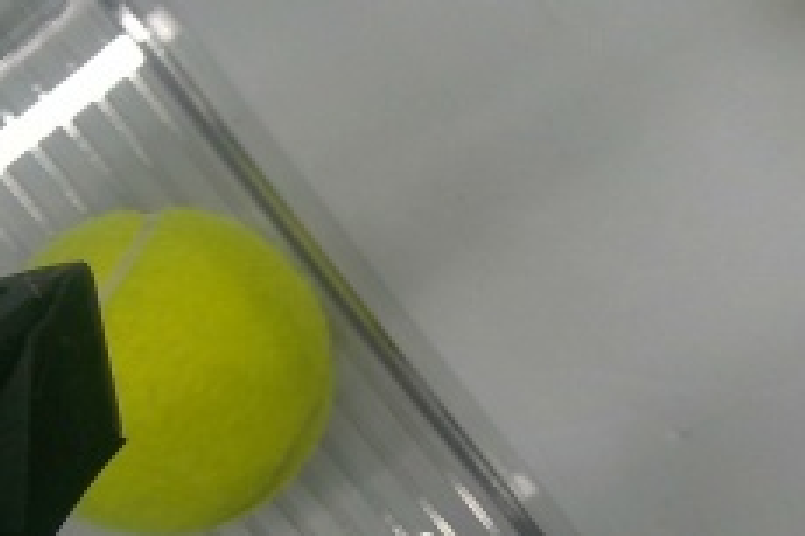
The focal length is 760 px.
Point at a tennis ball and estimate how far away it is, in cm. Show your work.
Position in the image: (215, 320)
Opposite edges: (167, 211), (223, 521)
Size in the image = sqrt((223 - 167)^2 + (521 - 211)^2) = 315 px
Physical size ≈ 6.0 cm
Depth = focal length * physical size / size in the image = 760 * 6.0 / 315 = 14.5 cm
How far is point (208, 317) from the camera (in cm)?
13.3
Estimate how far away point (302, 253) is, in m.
0.193
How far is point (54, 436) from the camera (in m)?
0.076
